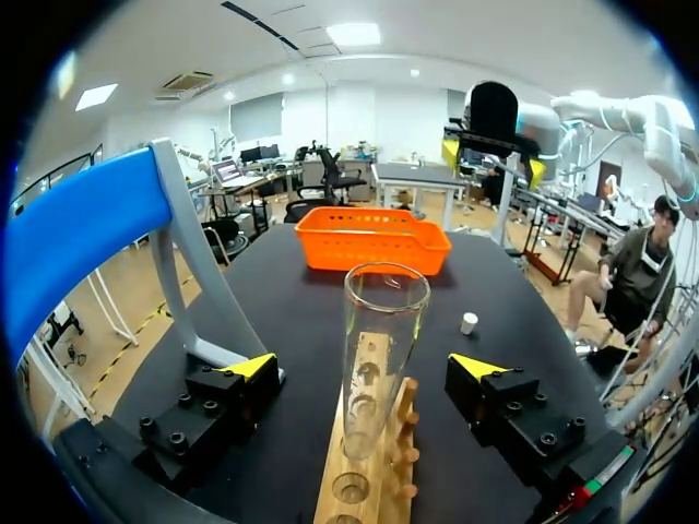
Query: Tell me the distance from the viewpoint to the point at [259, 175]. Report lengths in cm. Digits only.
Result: 196.4
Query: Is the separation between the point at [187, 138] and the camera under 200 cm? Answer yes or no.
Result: No
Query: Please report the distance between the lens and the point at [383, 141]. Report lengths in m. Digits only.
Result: 4.452
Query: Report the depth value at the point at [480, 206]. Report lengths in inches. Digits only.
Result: 158.8
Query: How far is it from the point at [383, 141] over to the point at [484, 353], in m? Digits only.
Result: 5.135
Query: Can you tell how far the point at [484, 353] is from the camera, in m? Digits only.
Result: 0.276
